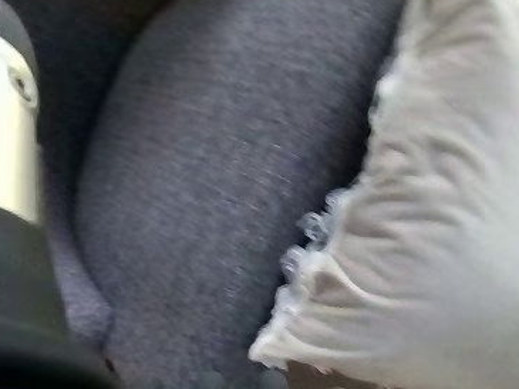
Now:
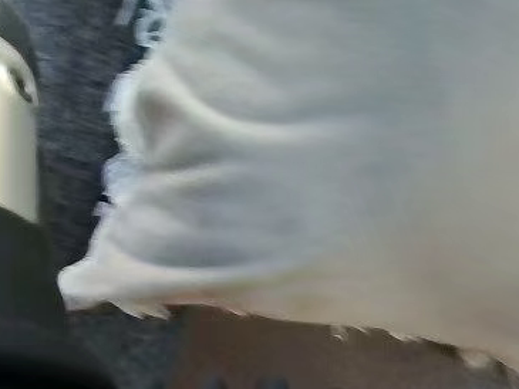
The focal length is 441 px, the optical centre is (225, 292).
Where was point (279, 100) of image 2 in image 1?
[382, 278]
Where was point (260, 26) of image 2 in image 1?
[377, 250]
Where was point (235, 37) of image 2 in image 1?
[365, 252]
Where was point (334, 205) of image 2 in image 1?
[400, 321]
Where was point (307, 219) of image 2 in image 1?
[387, 326]
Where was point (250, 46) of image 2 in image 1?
[372, 256]
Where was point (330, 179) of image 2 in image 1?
[399, 311]
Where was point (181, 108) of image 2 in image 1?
[336, 273]
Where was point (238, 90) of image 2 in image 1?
[364, 271]
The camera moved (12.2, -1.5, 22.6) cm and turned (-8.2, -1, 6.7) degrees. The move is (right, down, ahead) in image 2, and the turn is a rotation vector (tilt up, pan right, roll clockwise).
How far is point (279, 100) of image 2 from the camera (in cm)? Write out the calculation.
In image 1: (382, 278)
Lens distortion: small
With the camera's turn undone = (382, 278) rotated by (8.2, 1, -6.7) degrees = (387, 195)
Disparity in x = 387 - 279 = 108 px
Pixels from centre = 387 - 225 = 162 px
Depth = (focal length × move right - pixels from centre × move ahead) / disparity = (441 × 12.2 - 162 × 22.6) / 108 = (5380.2 - 3661.2) / 108 = 1719 / 108 = 15.9 cm
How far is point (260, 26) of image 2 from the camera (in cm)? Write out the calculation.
In image 1: (377, 250)
Lens distortion: too large to triangulate
Depth by eye ≈ 16.1 cm
